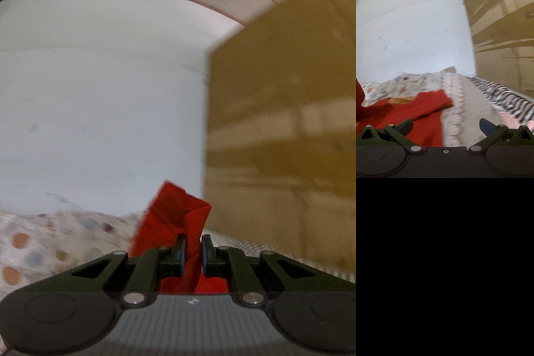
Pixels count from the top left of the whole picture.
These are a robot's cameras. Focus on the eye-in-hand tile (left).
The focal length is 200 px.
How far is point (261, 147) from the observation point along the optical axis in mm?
1063

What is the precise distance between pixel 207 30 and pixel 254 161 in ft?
5.175

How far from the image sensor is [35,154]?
1.113 meters

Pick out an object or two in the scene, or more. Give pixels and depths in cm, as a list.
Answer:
- white wall [87, 109]: 126.8 cm
- brown cabinet [287, 136]: 89.9 cm

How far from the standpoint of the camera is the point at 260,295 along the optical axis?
0.057 meters

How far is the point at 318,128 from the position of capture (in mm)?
733

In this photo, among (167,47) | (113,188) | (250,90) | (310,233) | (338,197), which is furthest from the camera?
(167,47)

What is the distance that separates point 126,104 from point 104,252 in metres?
1.175

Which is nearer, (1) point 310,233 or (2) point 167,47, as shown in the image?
(1) point 310,233

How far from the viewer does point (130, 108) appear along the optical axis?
1.398 metres

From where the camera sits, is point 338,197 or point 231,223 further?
point 231,223

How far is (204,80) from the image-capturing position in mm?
1653

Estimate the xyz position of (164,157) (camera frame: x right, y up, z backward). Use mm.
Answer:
(-98, 150, -1494)

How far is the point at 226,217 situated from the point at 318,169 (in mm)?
723

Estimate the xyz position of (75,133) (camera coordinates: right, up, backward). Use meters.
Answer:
(-0.700, 0.309, -1.233)

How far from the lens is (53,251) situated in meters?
0.422

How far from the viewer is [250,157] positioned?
114.4 centimetres

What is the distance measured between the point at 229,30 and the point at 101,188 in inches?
83.86
